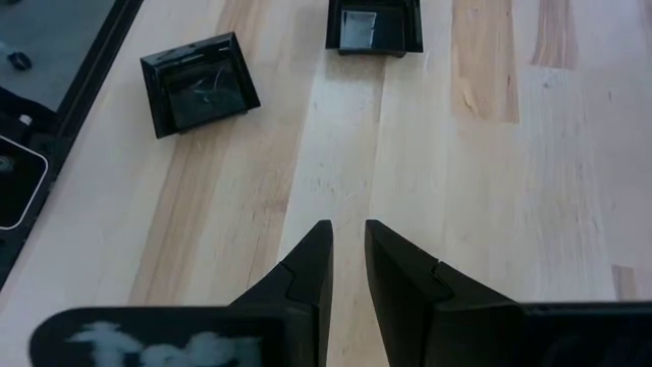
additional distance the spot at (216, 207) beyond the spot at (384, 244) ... 103 millimeters
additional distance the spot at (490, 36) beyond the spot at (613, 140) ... 31 millimeters
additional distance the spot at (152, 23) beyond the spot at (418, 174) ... 44 millimeters
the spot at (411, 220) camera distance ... 188 millimeters
